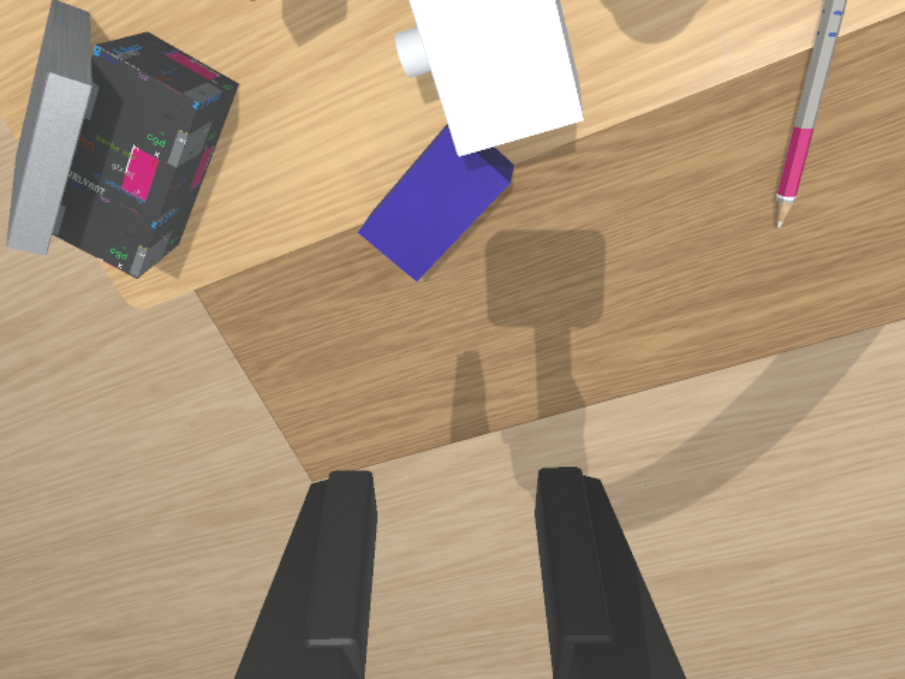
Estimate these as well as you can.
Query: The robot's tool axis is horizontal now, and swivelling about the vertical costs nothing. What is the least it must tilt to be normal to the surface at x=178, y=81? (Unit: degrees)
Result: 0
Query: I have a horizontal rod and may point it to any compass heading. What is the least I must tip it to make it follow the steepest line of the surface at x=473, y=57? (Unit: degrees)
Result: 0
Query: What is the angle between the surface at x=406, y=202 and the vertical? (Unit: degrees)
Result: 90
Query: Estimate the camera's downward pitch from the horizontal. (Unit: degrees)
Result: 60
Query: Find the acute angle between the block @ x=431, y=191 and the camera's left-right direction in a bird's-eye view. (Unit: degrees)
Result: 49
